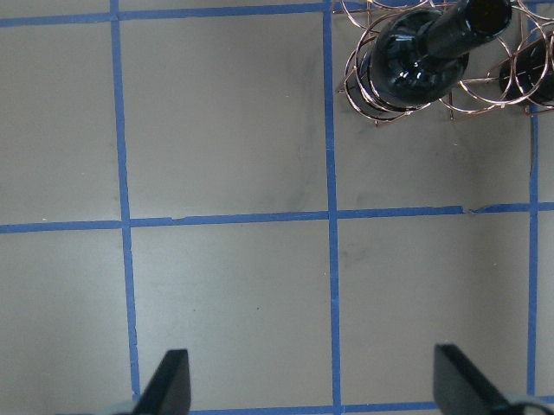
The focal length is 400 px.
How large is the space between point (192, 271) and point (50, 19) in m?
0.33

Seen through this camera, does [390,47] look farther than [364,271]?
No

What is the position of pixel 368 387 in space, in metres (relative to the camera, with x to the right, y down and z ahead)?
(0.105, 0.223, 0.485)

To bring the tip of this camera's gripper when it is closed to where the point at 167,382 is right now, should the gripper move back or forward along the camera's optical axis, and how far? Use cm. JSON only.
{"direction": "back", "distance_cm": 4.1}

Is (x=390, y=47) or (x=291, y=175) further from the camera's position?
(x=291, y=175)

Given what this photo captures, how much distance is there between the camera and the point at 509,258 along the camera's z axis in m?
0.47

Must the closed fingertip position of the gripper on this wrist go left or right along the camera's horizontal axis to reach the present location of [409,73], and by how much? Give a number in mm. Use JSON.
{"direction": "right", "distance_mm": 81}

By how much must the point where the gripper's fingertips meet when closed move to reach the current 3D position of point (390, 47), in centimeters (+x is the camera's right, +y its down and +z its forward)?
(6.9, -17.6, 13.3)

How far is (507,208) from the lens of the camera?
0.47 meters

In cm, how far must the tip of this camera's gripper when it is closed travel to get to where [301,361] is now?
34.9

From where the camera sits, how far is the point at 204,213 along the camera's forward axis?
1.545 ft

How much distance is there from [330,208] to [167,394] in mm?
369

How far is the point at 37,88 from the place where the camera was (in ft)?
1.51

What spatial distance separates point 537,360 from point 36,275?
613 mm

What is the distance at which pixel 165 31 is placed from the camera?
0.46 metres

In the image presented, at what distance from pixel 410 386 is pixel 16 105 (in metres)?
0.57

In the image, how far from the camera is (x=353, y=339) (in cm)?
48.1

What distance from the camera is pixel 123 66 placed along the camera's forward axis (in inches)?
18.07

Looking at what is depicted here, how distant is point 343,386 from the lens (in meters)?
0.48

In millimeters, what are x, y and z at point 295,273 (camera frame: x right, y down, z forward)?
(16, 82, 476)

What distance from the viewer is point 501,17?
0.21 meters

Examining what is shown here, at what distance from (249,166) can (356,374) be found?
0.926 ft

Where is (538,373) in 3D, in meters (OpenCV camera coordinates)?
(0.313, 0.205, 0.484)

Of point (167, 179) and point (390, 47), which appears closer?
point (390, 47)

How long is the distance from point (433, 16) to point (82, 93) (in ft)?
1.25
